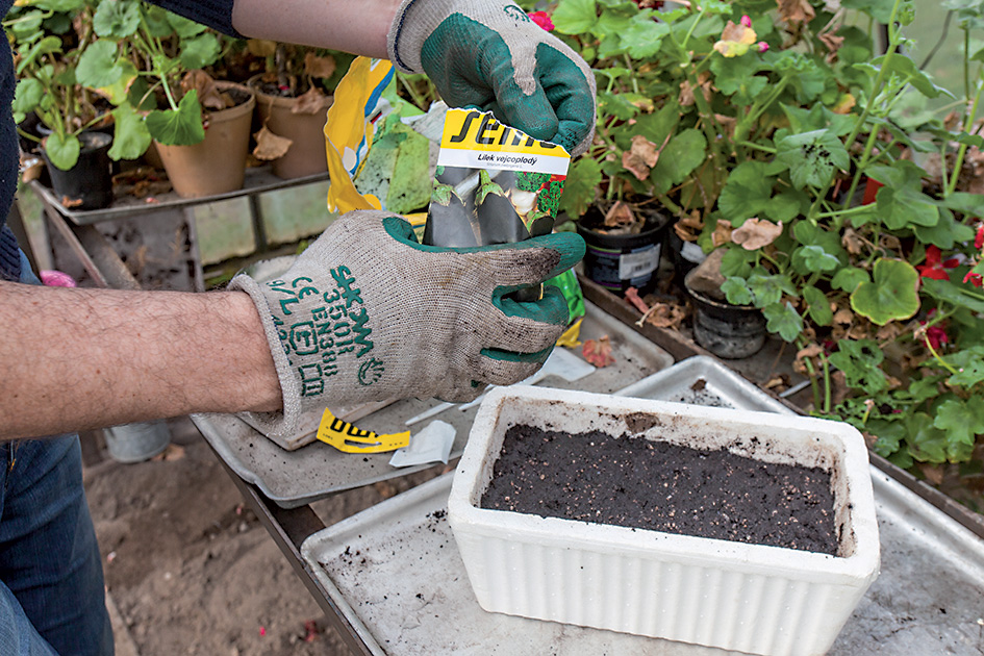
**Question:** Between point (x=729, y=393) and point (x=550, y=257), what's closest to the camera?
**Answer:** Point (x=550, y=257) is closer.

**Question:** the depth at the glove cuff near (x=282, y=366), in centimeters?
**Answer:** About 55.8 centimetres from the camera.

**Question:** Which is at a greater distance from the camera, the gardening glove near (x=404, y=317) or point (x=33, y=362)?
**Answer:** The gardening glove near (x=404, y=317), by depth.

